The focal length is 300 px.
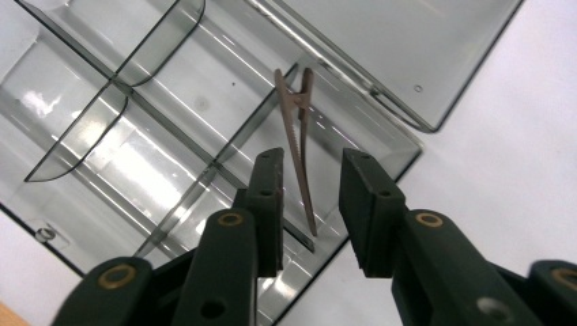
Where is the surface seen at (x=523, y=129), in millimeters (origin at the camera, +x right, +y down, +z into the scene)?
(125, -18, 156)

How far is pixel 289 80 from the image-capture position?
15.3cm

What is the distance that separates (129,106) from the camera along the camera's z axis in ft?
0.51

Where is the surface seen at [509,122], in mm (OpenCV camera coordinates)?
(118, -21, 156)

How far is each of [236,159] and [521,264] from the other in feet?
0.53

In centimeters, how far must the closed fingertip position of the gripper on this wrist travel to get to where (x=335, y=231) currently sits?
5.5

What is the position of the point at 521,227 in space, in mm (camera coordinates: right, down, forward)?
(124, 34, 156)

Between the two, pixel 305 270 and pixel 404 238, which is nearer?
pixel 404 238

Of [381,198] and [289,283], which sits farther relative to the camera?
[289,283]

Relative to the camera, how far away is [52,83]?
155mm

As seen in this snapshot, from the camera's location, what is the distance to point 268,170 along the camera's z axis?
0.09 m

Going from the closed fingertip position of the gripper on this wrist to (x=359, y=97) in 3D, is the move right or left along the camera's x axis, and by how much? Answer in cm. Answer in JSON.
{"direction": "right", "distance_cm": 2.9}

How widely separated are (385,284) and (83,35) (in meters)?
0.21

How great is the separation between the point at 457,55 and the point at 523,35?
1.43 inches

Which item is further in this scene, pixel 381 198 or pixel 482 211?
pixel 482 211

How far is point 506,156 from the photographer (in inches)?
6.14

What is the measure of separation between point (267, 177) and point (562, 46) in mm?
181

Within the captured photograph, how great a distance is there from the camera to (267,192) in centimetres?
7.6

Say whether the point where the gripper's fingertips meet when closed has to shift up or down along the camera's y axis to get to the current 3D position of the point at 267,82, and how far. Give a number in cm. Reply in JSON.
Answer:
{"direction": "up", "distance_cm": 4.9}

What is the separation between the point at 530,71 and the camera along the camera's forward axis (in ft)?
0.51

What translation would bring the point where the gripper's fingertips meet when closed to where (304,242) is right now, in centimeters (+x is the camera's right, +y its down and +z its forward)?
(0.0, 3.5, 4.1)

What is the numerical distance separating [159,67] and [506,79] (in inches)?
7.23

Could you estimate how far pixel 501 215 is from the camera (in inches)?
6.14

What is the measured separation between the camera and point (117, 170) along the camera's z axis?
0.15m

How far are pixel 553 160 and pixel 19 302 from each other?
0.29 meters
